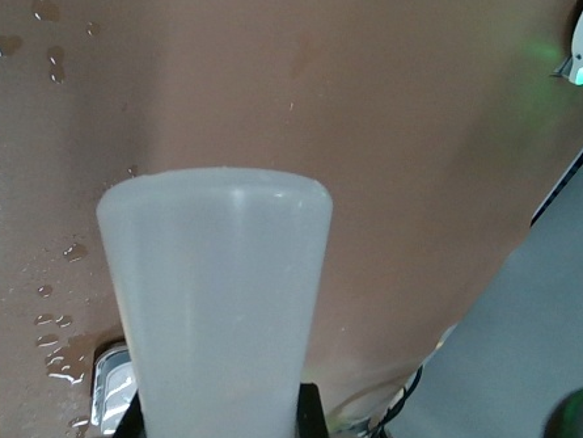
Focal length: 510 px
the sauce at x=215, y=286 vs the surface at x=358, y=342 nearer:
The sauce at x=215, y=286
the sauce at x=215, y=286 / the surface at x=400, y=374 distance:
1.057 m
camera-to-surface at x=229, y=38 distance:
0.379 m
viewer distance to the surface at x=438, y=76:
0.522 m
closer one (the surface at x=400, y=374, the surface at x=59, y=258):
The surface at x=59, y=258
